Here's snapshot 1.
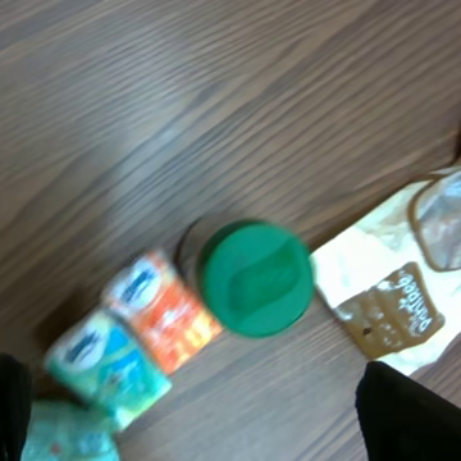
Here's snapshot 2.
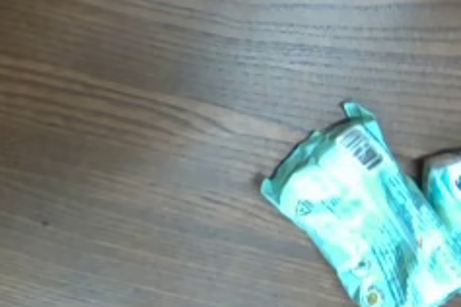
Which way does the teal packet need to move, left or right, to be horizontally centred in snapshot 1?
right
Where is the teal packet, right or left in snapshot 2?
right
